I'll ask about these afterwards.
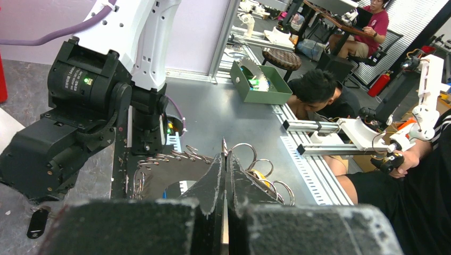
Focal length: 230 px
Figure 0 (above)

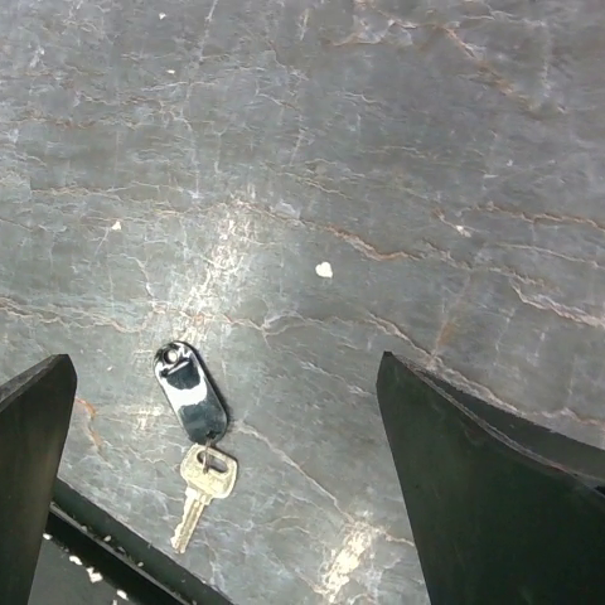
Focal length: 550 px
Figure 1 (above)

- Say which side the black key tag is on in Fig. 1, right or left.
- Left
